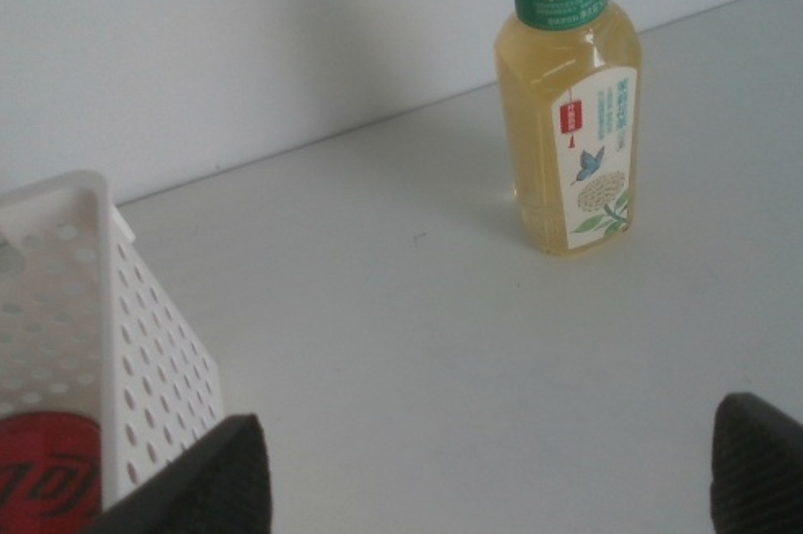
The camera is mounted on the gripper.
In this picture, the red soda can at <33, 482> is left of the gripper or right? Answer: left
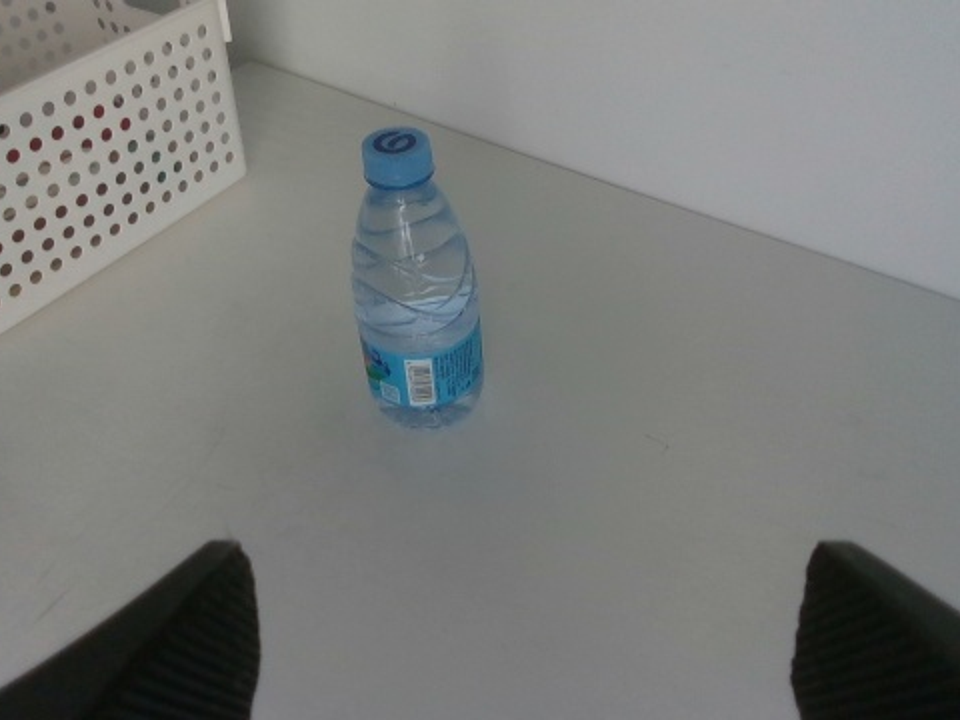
In this picture, the bottle is left of the gripper or right? Answer: left
